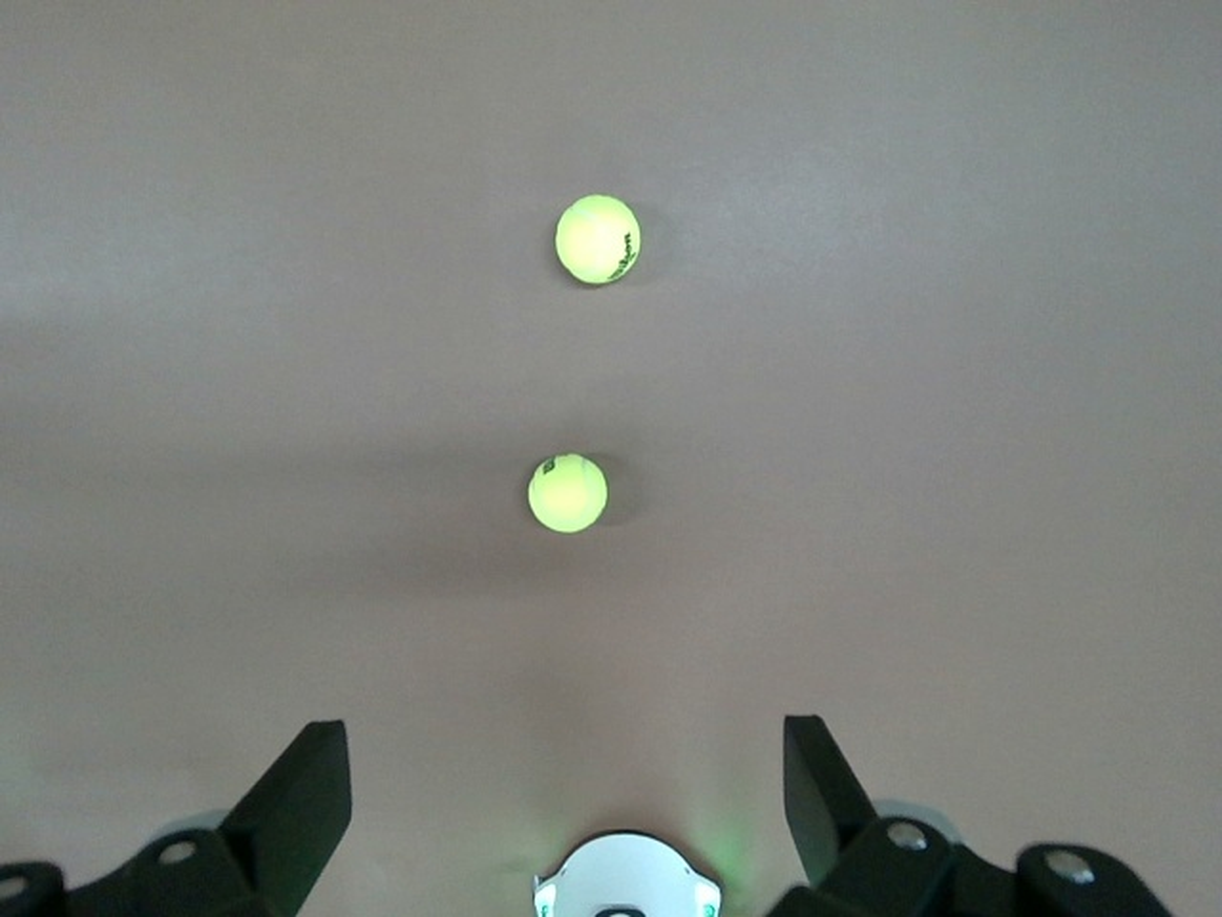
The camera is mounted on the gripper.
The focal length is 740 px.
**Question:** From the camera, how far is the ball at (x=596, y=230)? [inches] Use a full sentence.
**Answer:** The ball at (x=596, y=230) lies at roughly 22 in from the camera.

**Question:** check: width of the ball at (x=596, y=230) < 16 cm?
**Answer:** yes

